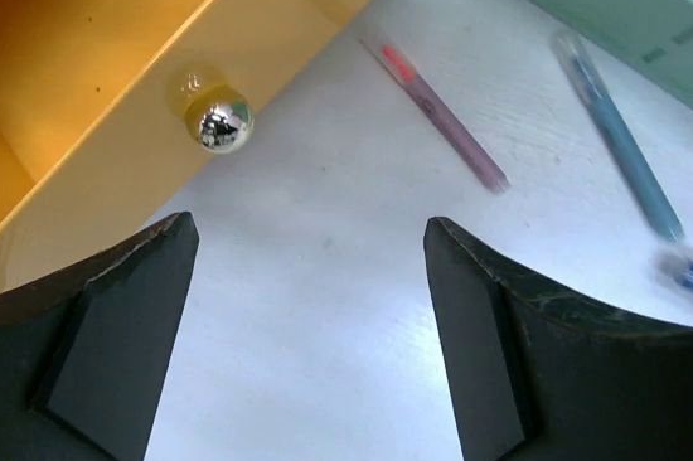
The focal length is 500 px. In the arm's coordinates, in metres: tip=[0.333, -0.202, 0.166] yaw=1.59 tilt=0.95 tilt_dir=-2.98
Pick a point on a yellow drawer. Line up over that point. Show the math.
Yellow drawer: pixel (67, 168)
Going straight down, the gripper lands at: (368, 209)
Offset right in the picture ≈ -0.076 m
Offset up in the picture ≈ 0.017 m
Picture right, in the arm's axes = (cos(yaw), sin(yaw)) = (cos(1.59), sin(1.59)) = (-0.019, 1.000)
Picture up, in the arm's axes = (-sin(yaw), cos(yaw)) = (-1.000, -0.019)
Move = offset right × picture right + offset up × picture up = -0.076 × (-0.019, 1.000) + 0.017 × (-1.000, -0.019) = (-0.016, -0.076) m
Goal = tip + move = (0.333, -0.202) + (-0.016, -0.076) = (0.317, -0.278) m
Length of the move = √((-0.016)² + (-0.076)²) = 0.078 m
Lined up before the move (within 0.02 m)? 0.078 ≥ 0.02, so no
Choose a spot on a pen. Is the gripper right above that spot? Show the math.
Pen: pixel (571, 54)
Going straight down, the gripper lands at: (368, 209)
Offset right in the picture ≈ 0.112 m
Offset up in the picture ≈ 0.086 m
Picture right, in the arm's axes = (cos(yaw), sin(yaw)) = (cos(1.59), sin(1.59)) = (-0.019, 1.000)
Picture up, in the arm's axes = (-sin(yaw), cos(yaw)) = (-1.000, -0.019)
Move = offset right × picture right + offset up × picture up = 0.112 × (-0.019, 1.000) + 0.086 × (-1.000, -0.019) = (-0.088, 0.110) m
Goal = tip + move = (0.333, -0.202) + (-0.088, 0.110) = (0.245, -0.092) m
Length of the move = √((-0.088)² + 0.110²) = 0.141 m
Lined up (within 0.02 m)? 0.141 ≥ 0.02, so no
